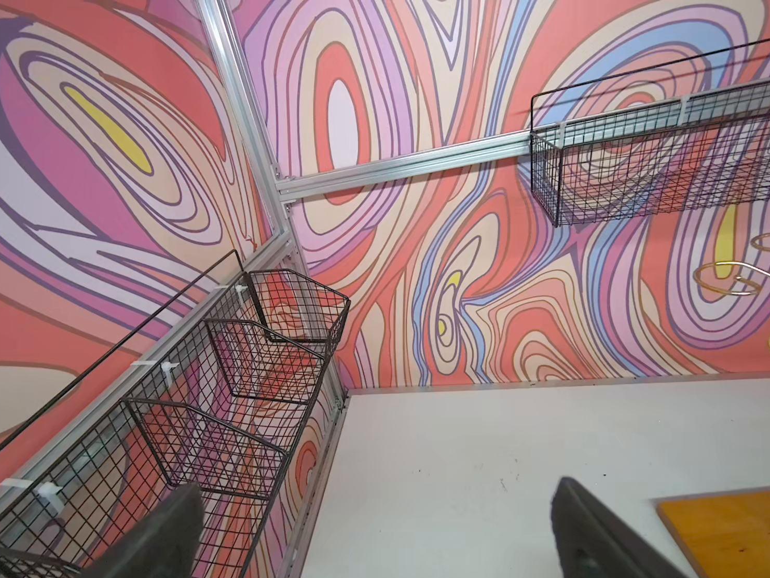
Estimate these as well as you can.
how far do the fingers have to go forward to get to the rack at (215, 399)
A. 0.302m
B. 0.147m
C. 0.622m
A
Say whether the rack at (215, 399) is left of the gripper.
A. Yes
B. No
A
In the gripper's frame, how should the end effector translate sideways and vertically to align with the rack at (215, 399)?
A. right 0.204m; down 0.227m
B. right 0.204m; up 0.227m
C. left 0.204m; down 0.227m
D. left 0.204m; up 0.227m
C
